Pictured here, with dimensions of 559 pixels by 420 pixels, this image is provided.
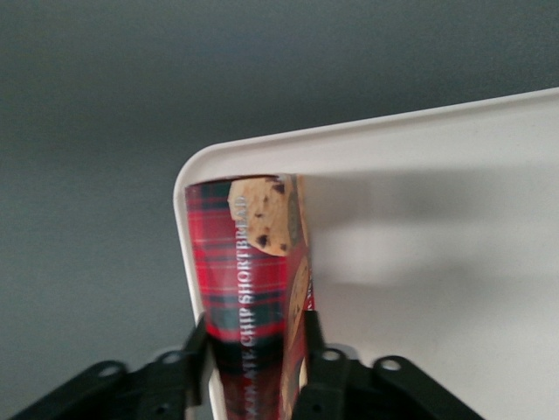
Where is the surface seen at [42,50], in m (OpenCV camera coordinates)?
(-0.150, -0.103, 0.212)

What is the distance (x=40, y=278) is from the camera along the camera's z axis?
0.762 ft

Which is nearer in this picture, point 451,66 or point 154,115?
point 451,66

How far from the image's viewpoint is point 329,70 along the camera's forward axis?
0.191m

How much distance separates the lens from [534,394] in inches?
7.61

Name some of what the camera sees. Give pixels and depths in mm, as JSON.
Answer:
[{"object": "tray", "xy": [419, 219], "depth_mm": 189}, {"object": "red cookie box", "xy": [248, 262], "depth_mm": 124}]

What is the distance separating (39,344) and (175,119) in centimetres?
18.7

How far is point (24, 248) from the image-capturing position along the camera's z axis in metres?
0.231

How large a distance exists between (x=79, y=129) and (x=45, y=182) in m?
0.043

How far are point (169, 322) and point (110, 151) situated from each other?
117mm

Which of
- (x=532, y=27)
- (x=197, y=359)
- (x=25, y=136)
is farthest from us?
(x=25, y=136)

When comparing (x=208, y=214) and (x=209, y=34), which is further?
(x=209, y=34)

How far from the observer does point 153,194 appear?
214 millimetres

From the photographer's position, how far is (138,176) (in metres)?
0.213

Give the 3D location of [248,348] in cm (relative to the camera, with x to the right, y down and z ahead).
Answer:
(-1.3, 5.1, 12.8)

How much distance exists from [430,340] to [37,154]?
272 mm

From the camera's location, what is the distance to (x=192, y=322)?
0.222m

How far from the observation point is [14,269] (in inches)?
9.21
